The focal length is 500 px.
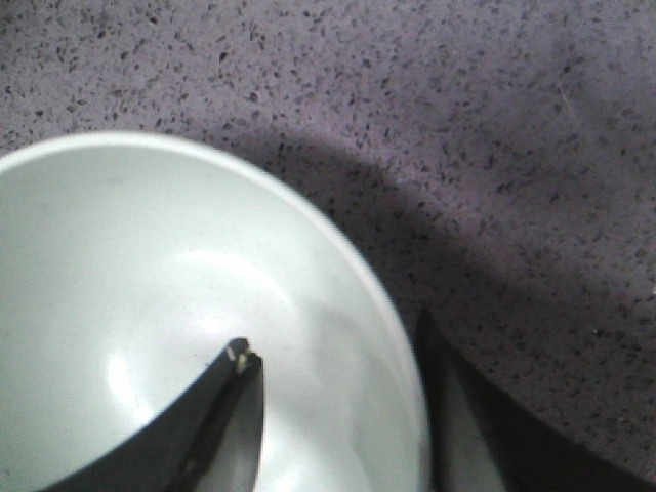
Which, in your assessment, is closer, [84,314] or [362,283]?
[362,283]

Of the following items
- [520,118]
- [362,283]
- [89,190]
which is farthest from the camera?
[520,118]

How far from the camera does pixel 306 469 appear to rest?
0.15m

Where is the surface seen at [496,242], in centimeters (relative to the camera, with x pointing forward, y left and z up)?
(14.9, -4.9, -0.2)

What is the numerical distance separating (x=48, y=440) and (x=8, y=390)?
0.062 feet

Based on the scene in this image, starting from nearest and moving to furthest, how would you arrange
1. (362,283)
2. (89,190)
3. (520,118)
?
(362,283) → (89,190) → (520,118)

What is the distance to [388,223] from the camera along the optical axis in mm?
152

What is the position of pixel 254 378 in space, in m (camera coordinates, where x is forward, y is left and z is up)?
(0.104, 0.016, -0.030)

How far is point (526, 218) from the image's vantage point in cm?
14.7

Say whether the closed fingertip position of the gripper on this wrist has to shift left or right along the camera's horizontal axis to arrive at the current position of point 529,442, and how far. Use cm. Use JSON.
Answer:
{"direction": "right", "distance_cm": 2.7}

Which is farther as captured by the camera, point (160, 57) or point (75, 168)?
point (160, 57)

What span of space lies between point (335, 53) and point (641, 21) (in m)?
0.09

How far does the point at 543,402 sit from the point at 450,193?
0.07 meters

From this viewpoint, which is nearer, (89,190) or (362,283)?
(362,283)

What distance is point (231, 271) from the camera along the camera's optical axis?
0.488 feet

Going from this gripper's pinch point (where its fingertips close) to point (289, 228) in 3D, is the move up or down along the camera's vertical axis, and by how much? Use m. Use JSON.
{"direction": "up", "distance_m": 0.034}

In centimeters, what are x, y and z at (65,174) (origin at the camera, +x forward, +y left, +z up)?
(11.8, 6.2, 1.4)

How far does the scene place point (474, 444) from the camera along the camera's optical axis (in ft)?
0.24

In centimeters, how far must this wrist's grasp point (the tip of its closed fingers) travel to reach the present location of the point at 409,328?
4.2

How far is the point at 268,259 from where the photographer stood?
140 mm

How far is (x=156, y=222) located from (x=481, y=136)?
3.78 inches

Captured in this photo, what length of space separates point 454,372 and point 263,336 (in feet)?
0.24

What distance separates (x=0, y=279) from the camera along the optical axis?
131mm

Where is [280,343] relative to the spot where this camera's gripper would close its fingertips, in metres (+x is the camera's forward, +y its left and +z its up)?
(0.033, 0.016, -0.001)

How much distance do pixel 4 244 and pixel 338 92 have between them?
0.325 ft

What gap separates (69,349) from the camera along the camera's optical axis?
5.92 inches

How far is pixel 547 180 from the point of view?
0.480 feet
